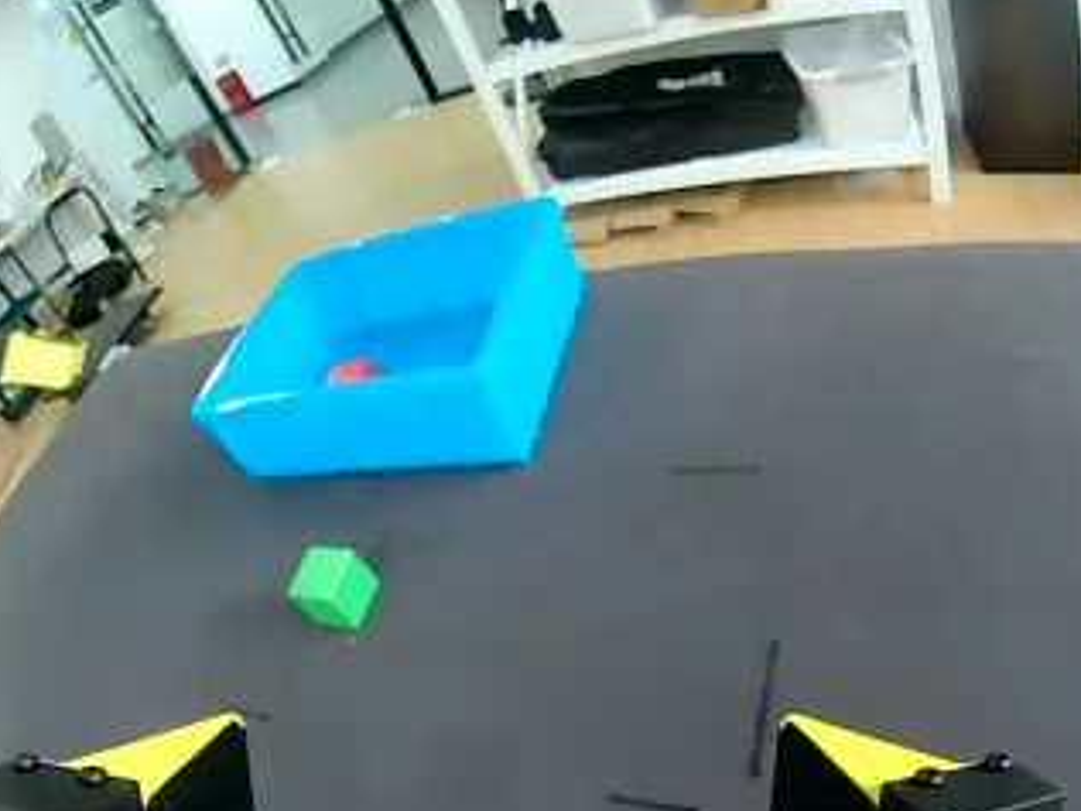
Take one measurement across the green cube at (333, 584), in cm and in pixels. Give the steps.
Real span ≈ 4.7 cm
Edges: (294, 565), (374, 605)
Span in pixels = √((374 - 294)² + (605 - 565)²) = 89 px
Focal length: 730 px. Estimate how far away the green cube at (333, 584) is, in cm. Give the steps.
Depth = focal length × real span / span in pixels = 730 × 4.7 / 89 = 38.6 cm
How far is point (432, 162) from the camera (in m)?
2.754
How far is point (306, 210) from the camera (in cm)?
296.8
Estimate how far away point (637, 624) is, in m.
0.306
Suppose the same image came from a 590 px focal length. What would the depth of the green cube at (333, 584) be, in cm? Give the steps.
Depth = focal length × real span / span in pixels = 590 × 4.7 / 89 = 31.2 cm
